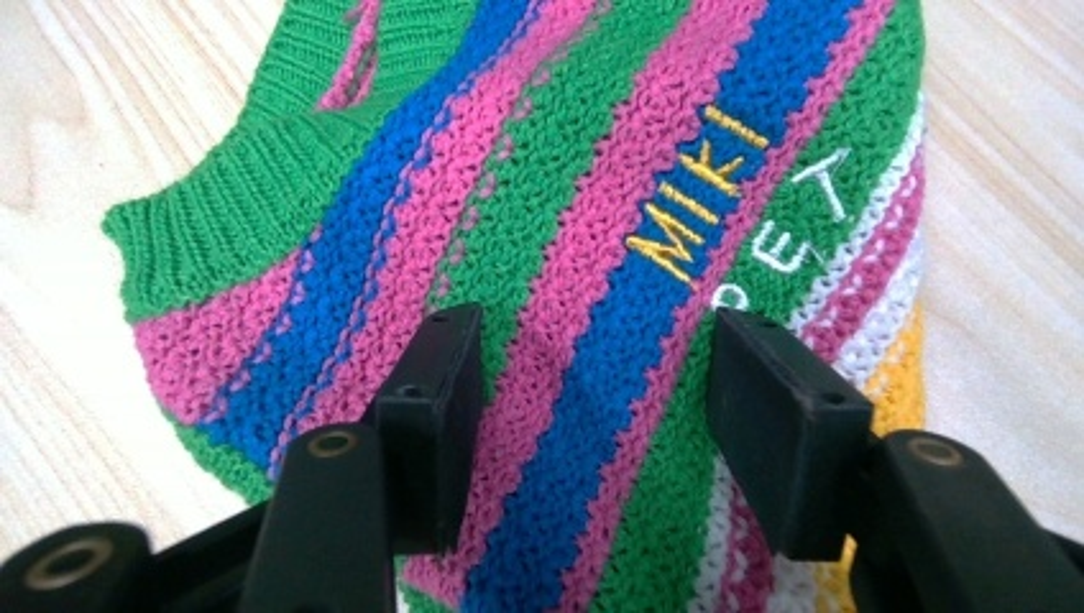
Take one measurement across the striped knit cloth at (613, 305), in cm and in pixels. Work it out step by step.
Real size ≈ 14.3 cm
Edges: (126, 305), (913, 305)
Apparent size = 913 − 126 = 787 px
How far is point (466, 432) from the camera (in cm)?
7.8
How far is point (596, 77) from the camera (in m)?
0.097
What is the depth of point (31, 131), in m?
0.128
